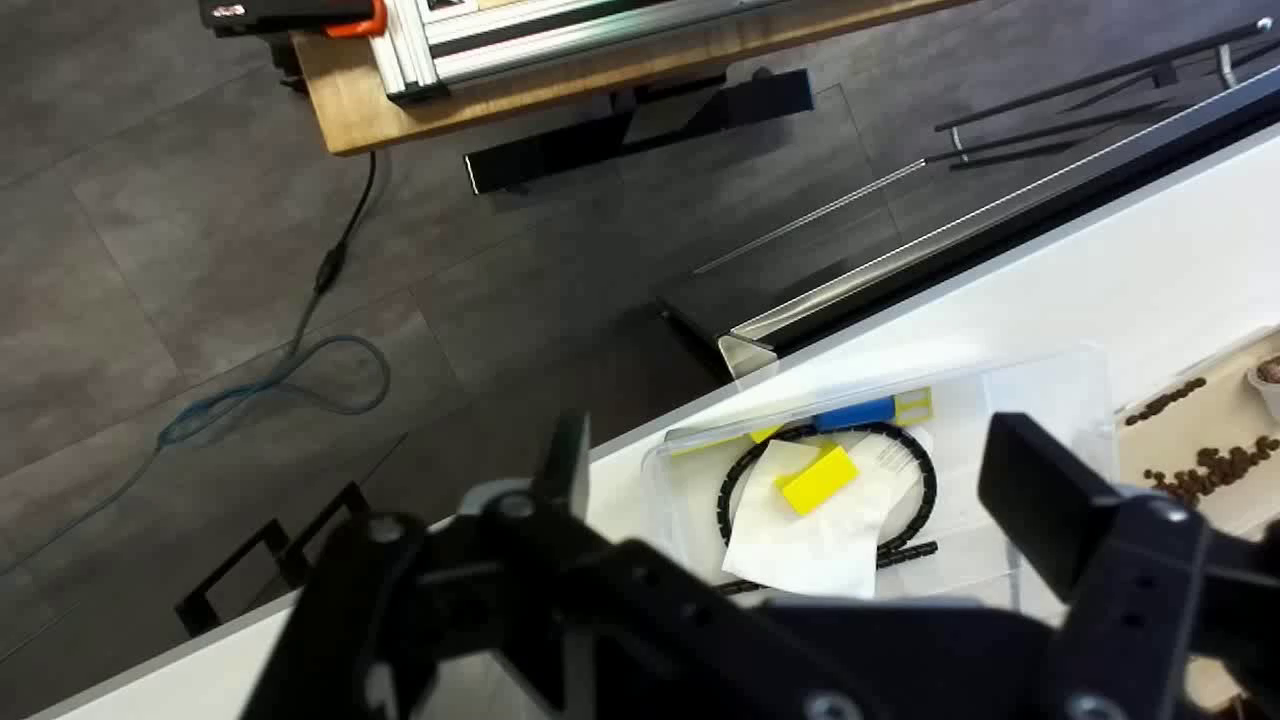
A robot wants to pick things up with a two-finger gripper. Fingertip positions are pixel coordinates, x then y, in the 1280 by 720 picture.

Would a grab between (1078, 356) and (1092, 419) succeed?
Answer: No

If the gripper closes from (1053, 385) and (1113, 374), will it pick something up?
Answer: Yes

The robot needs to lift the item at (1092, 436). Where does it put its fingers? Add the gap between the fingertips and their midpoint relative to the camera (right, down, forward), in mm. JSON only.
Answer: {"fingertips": [[1060, 413], [1120, 402]], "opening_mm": 49, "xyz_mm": [347, 34, 573]}

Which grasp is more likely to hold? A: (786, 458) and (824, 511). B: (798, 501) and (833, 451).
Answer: A

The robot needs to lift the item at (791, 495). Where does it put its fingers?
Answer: [[798, 452], [834, 500]]

